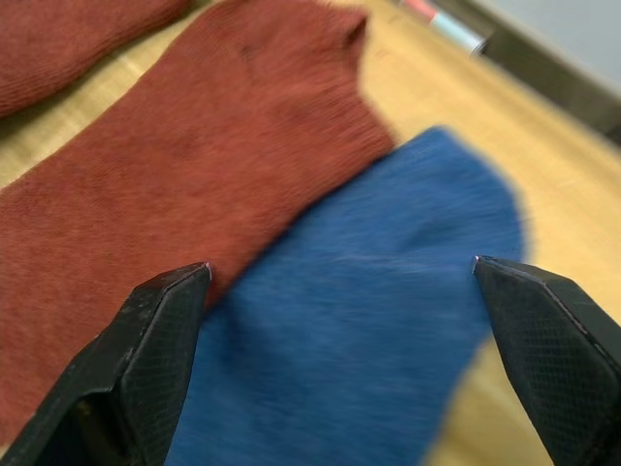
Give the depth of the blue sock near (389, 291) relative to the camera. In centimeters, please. Approximately 10.2 cm
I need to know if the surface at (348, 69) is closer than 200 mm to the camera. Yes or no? Yes
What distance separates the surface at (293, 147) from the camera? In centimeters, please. Approximately 12.0 cm
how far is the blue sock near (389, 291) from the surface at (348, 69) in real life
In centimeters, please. Approximately 8.2 cm
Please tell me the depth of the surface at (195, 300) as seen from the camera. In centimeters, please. Approximately 8.9 cm
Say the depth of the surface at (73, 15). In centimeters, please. Approximately 15.9 cm
